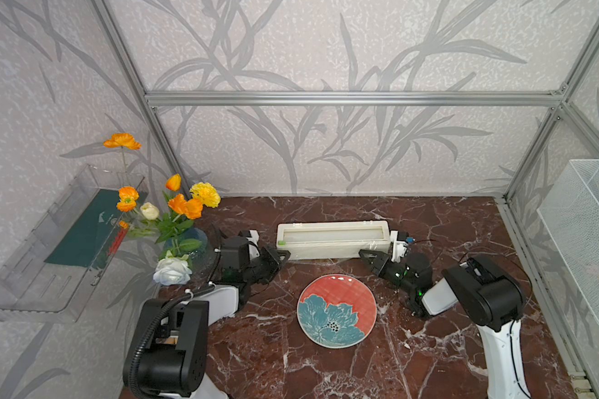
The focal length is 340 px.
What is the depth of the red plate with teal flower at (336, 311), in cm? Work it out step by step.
Physical span: about 20.8 cm
Opposite edges: (319, 278), (353, 344)
Apparent span = sqrt((353 - 319)^2 + (344 - 278)^2) = 74 px
Distance from the camera = focal length * physical span / apparent span = 340 * 20.8 / 74 = 95.6 cm
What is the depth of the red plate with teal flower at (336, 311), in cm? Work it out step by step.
Physical span: about 21.7 cm
Opposite edges: (302, 329), (371, 293)
Apparent span = sqrt((371 - 302)^2 + (329 - 293)^2) = 78 px
Distance from the camera = focal length * physical span / apparent span = 340 * 21.7 / 78 = 94.6 cm
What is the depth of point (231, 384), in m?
0.824
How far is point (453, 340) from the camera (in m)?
0.895
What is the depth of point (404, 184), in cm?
124.2
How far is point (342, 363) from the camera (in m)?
0.859
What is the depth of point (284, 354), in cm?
87.4
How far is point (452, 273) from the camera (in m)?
0.639
